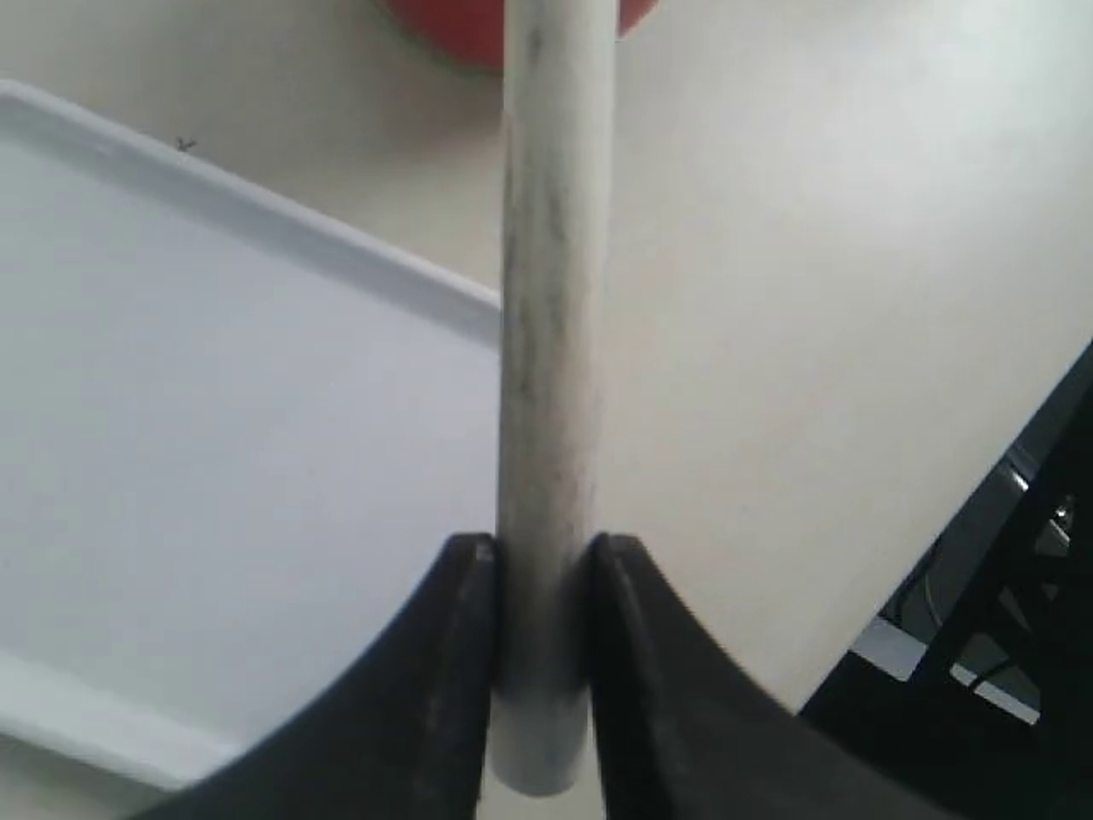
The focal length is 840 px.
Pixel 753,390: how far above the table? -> 0.0 centimetres
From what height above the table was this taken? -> 31.4 centimetres
